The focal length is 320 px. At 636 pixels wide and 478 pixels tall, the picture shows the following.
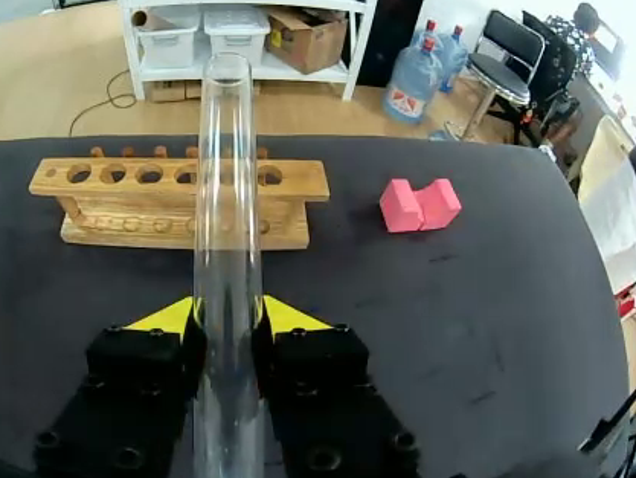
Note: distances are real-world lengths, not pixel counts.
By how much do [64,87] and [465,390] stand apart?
2.200 meters

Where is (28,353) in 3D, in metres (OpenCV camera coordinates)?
(-0.237, 0.118, 0.184)

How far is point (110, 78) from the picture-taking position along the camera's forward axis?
4.680 feet

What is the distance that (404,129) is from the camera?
1.693 meters

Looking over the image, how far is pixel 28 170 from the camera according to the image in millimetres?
261

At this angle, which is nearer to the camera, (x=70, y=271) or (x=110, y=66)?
(x=70, y=271)

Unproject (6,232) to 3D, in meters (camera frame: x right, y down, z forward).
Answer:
(-0.320, 0.011, 0.222)

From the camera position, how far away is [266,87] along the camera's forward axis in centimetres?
160.6

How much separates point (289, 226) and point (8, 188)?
0.333 metres

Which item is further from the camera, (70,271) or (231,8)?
(231,8)

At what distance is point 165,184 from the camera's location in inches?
8.29

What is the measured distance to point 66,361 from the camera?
0.646ft

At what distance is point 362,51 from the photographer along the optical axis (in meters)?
1.435

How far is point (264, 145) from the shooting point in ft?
1.199

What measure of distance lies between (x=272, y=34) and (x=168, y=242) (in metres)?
1.519

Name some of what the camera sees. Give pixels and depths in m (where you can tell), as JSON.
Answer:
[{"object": "pink block", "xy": [412, 205], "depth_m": 0.321}, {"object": "clear glass test tube", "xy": [228, 211]}, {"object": "wooden rack", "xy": [176, 199], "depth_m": 0.214}]

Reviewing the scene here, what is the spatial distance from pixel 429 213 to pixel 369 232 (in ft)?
0.240

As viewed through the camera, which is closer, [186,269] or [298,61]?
[186,269]
